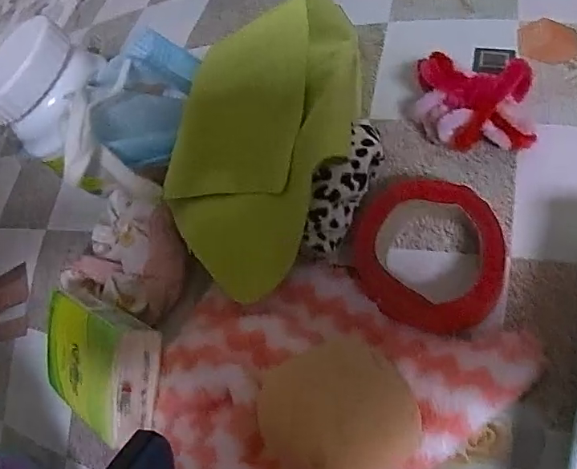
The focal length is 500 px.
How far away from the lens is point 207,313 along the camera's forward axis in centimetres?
19.7

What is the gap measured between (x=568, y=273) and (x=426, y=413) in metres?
0.073

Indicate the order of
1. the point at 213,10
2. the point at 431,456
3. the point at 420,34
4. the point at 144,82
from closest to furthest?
the point at 431,456
the point at 144,82
the point at 420,34
the point at 213,10

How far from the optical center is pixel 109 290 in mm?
210

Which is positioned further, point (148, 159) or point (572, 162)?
point (148, 159)

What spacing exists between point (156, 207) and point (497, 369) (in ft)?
0.500

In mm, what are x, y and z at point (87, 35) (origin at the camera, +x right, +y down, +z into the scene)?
(-174, -169, 368)

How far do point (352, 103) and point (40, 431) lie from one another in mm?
231

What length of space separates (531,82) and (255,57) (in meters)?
0.117

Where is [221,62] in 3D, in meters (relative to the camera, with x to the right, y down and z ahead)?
(-0.027, -0.066, 0.182)

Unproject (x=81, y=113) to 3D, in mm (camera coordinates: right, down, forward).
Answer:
(-79, -46, 171)

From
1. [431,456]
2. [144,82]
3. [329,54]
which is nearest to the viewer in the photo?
[431,456]

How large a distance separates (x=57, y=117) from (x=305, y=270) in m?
0.131

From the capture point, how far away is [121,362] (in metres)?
0.166

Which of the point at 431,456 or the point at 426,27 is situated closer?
the point at 431,456

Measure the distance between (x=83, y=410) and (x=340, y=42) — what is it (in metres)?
0.171

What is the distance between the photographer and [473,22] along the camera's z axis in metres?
0.214

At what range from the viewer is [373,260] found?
0.173m

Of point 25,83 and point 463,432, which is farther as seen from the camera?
point 25,83

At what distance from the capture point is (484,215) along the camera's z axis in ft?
0.530

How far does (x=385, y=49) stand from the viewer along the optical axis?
0.228 meters

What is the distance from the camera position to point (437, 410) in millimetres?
142

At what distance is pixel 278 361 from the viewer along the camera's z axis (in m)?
0.166
